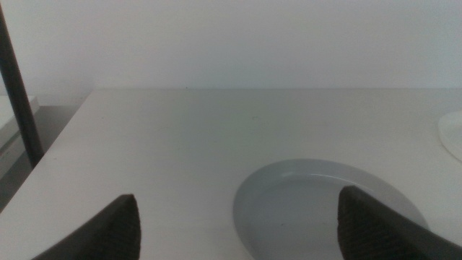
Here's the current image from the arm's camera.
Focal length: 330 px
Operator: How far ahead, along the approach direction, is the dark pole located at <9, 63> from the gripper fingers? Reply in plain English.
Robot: 26.4 cm forward.
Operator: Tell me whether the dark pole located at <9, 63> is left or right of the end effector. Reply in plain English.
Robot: Hmm, left.
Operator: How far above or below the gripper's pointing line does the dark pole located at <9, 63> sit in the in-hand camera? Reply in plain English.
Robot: 0.6 cm up in the tool frame.
